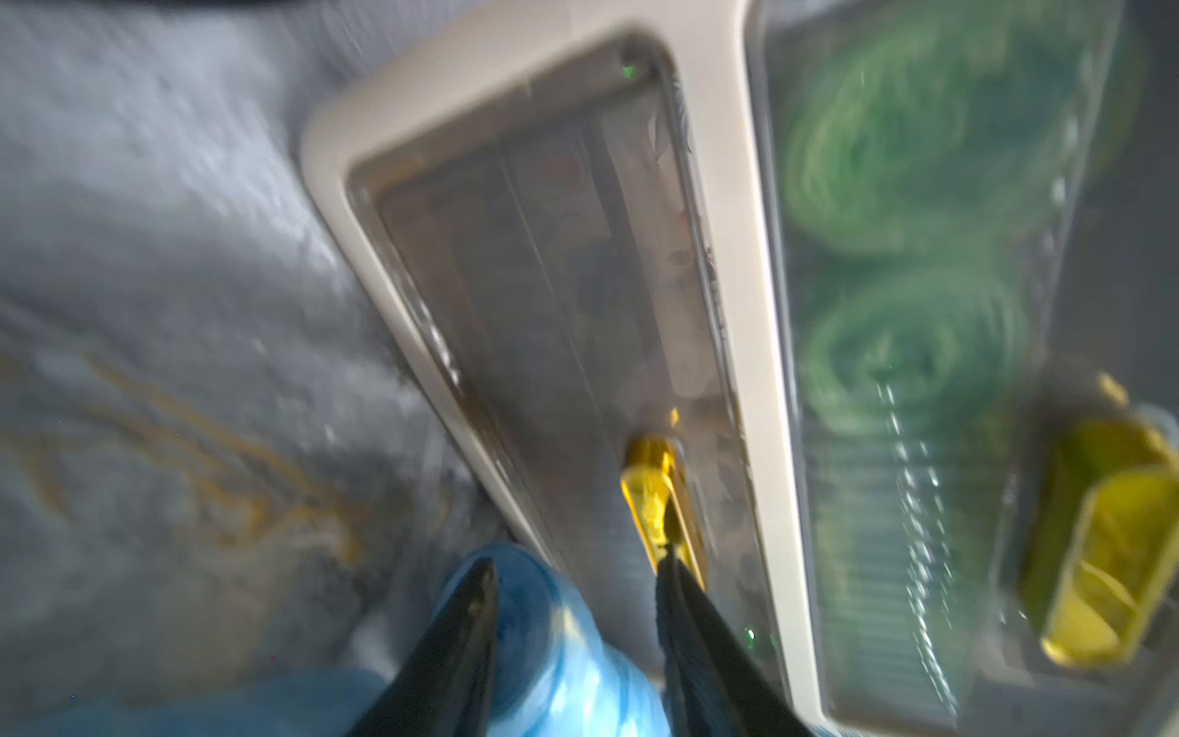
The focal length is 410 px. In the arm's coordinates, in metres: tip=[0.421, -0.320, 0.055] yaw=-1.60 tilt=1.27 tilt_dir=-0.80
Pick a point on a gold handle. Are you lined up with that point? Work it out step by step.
Gold handle: pixel (677, 520)
Going straight down, the gripper lands at: (440, 569)
Gap right in the image ≈ 0.008 m
Gap up in the image ≈ 0.012 m
Image right, in the arm's axes = (cos(yaw), sin(yaw)) = (cos(-1.60), sin(-1.60)) = (-0.029, -1.000)
Image up, in the arm's axes = (-sin(yaw), cos(yaw)) = (1.000, -0.029)
Move = gap right × image right + gap up × image up = 0.008 × (-0.029, -1.000) + 0.012 × (1.000, -0.029) = (0.012, -0.008) m
Goal = tip + move = (0.421, -0.320) + (0.012, -0.008) = (0.433, -0.328) m
Length of the move = √(0.012² + (-0.008)²) = 0.014 m
Lined up (within 0.02 m)? 0.014 < 0.02, so yes
